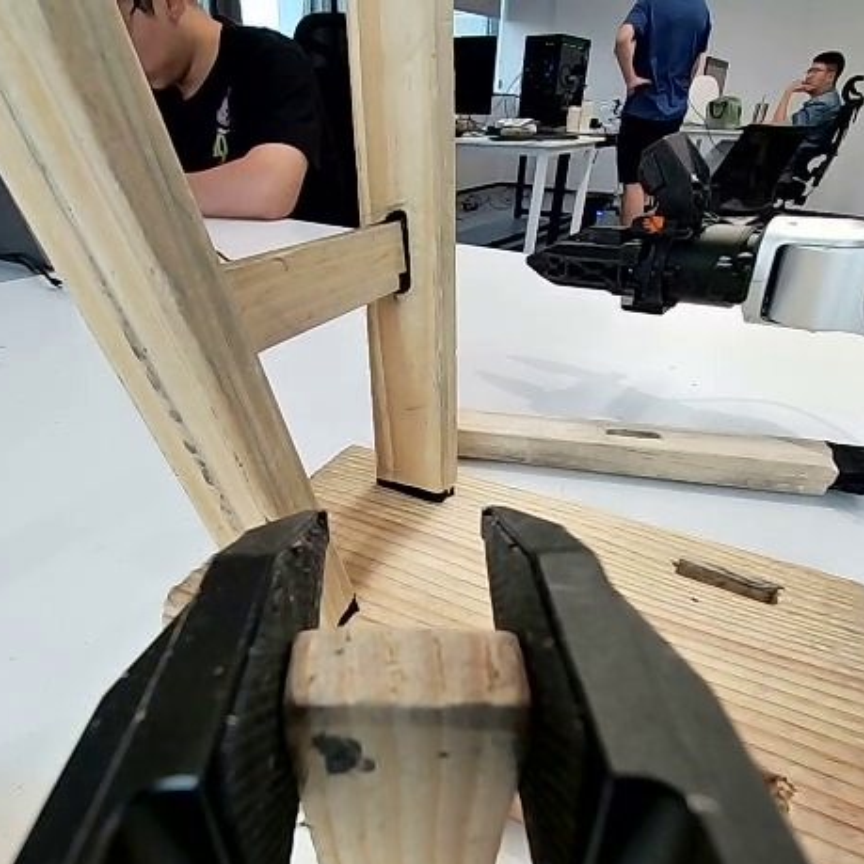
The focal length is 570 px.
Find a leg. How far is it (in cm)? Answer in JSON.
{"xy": [80, 127], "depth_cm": 10.1}
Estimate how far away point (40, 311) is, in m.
0.507
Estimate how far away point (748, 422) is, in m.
0.369
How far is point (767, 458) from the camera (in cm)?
30.1
